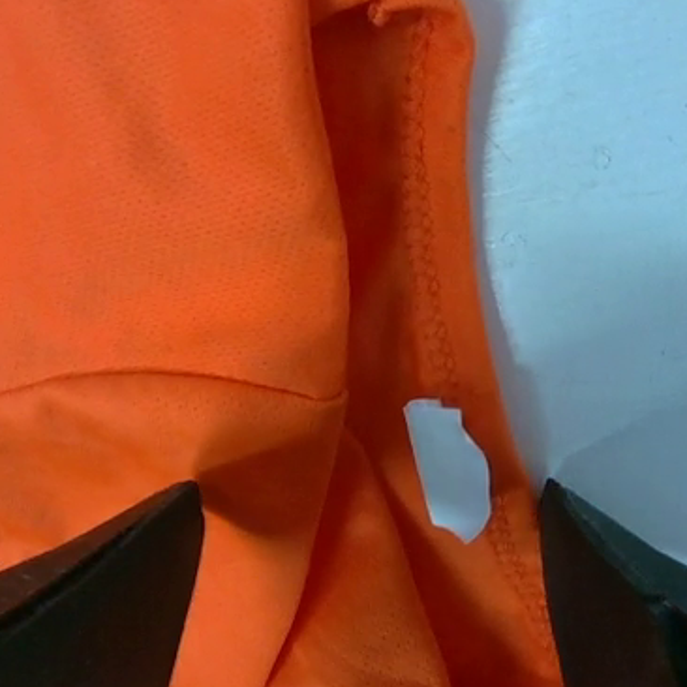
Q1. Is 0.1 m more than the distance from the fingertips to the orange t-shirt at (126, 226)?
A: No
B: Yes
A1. B

